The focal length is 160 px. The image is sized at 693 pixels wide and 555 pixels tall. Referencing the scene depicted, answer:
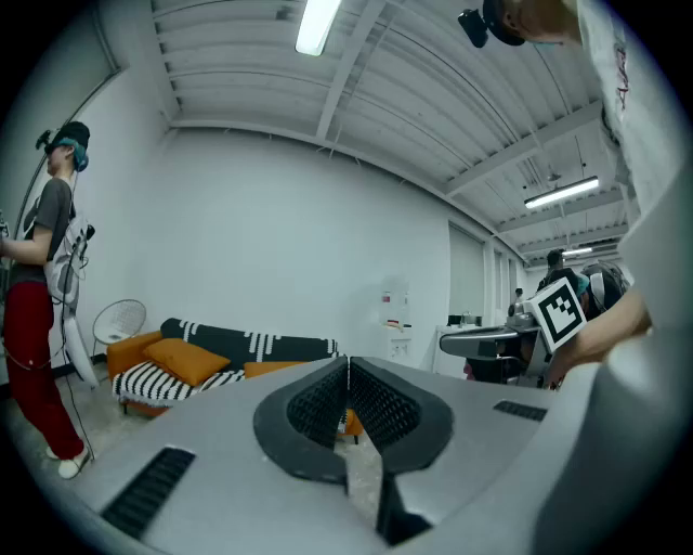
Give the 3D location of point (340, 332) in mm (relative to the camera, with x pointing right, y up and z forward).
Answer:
(-89, -545, 1554)

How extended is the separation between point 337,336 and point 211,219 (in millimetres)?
1663

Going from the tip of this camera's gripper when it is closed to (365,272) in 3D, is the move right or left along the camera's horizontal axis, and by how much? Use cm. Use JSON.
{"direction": "right", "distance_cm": 16.1}

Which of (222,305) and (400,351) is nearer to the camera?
(222,305)

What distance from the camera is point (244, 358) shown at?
1114mm

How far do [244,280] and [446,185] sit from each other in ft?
9.913

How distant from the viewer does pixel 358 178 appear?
6.235 ft

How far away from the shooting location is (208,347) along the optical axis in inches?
40.37

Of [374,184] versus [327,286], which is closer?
[327,286]

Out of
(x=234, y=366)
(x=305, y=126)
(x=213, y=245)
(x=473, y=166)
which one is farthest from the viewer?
(x=473, y=166)

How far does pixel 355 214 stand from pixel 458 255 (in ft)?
7.067

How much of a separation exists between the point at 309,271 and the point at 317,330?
559 millimetres

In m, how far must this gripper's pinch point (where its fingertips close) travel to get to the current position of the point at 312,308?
1.446

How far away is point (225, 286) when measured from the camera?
1.231 metres

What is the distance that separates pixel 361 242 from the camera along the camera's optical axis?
177.4cm

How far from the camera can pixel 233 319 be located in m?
1.220

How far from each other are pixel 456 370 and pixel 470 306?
5.638 ft

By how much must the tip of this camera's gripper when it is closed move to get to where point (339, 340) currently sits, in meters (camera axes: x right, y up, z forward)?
(-0.107, -0.575, 1.426)

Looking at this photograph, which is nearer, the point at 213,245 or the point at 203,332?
the point at 203,332

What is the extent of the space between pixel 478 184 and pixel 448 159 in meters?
0.781

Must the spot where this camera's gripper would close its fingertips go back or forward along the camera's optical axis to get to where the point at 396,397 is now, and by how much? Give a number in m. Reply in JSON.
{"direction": "back", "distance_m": 0.051}

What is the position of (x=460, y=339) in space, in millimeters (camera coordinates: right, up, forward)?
(148, -84, 186)

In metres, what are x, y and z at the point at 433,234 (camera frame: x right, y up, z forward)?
(1.256, 0.629, 2.255)

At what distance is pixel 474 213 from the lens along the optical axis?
253.1 cm

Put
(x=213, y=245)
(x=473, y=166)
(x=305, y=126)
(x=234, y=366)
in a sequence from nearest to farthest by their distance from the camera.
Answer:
(x=234, y=366) < (x=213, y=245) < (x=305, y=126) < (x=473, y=166)

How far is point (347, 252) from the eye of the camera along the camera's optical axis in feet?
5.569

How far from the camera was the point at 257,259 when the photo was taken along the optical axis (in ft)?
4.474
